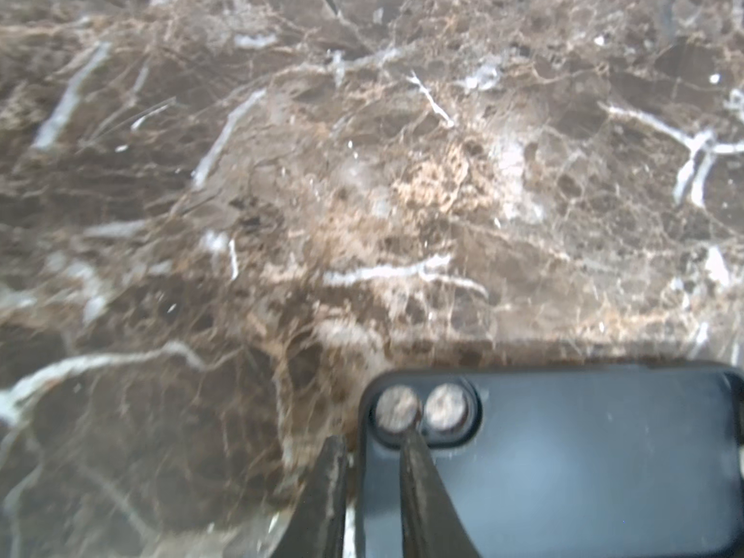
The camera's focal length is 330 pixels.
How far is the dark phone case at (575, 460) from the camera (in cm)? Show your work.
Actual span ≈ 14.6 cm
Edge pixels: (360, 460), (739, 460)
Span in the image = 739 - 360 = 379 px
Distance from the camera = focal length × actual span / span in the image = 330 × 14.6 / 379 = 12.7 cm
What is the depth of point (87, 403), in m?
0.11
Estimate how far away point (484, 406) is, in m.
0.12
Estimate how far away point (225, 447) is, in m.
0.11
